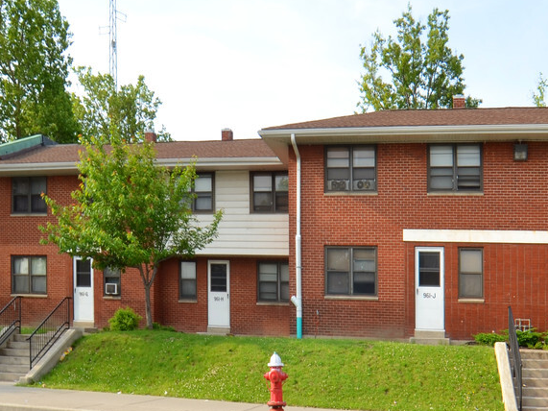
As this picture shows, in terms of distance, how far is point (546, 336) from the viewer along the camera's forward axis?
16.8 metres

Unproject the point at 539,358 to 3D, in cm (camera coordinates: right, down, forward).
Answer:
(524, 302, 1512)

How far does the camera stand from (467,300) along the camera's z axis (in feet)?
63.1

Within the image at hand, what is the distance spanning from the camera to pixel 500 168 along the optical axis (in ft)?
63.3

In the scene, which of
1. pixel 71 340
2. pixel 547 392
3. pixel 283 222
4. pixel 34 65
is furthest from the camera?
pixel 34 65

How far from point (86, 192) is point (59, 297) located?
25.0 ft

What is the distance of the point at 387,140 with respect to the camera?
19.7m

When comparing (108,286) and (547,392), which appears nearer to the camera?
(547,392)

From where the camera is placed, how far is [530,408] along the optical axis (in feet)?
44.3

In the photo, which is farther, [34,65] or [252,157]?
[34,65]

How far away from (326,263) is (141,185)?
531 centimetres

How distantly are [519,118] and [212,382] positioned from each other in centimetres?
1049

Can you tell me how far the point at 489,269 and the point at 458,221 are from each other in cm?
142

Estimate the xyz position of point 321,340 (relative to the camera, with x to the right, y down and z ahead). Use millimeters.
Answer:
(1065, 2996, 17080)

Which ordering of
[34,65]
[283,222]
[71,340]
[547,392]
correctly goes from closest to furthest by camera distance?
1. [547,392]
2. [71,340]
3. [283,222]
4. [34,65]

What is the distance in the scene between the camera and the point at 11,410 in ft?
44.5

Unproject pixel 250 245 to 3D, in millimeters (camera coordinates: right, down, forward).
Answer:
(-710, 1181, 22814)

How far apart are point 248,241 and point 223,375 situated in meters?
7.73

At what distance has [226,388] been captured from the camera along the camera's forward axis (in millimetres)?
14947

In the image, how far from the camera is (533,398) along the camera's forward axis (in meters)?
13.7

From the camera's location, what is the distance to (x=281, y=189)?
905 inches

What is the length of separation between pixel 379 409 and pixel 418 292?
642 centimetres

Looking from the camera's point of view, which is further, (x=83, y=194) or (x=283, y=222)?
(x=283, y=222)
